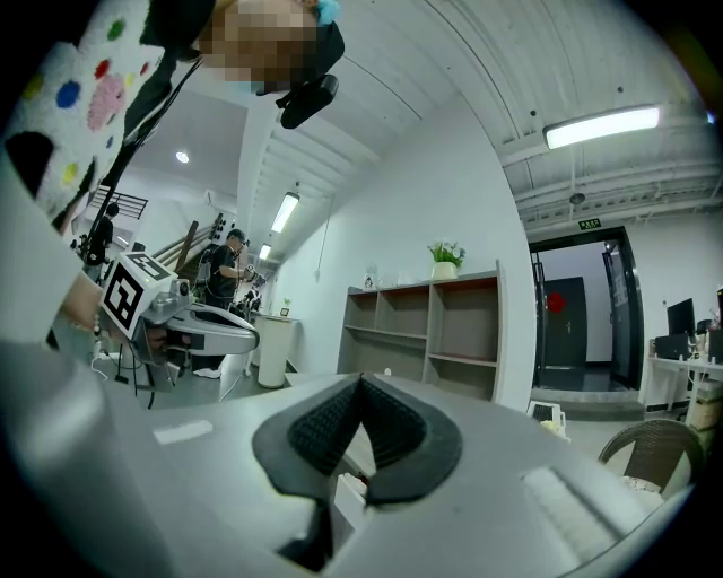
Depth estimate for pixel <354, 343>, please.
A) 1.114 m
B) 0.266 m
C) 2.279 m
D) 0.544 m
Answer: A
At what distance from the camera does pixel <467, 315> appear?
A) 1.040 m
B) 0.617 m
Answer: B
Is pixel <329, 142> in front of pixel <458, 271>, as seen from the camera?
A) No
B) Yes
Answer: A
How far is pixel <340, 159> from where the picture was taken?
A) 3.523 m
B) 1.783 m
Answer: B
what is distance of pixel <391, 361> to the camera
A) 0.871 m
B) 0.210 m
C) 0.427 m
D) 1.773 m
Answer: A
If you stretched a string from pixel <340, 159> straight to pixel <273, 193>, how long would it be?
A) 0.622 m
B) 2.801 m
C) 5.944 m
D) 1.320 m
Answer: D
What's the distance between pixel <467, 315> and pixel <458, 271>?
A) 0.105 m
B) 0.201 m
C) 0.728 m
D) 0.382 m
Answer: B
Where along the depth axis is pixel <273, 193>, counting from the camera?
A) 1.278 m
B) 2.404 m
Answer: B
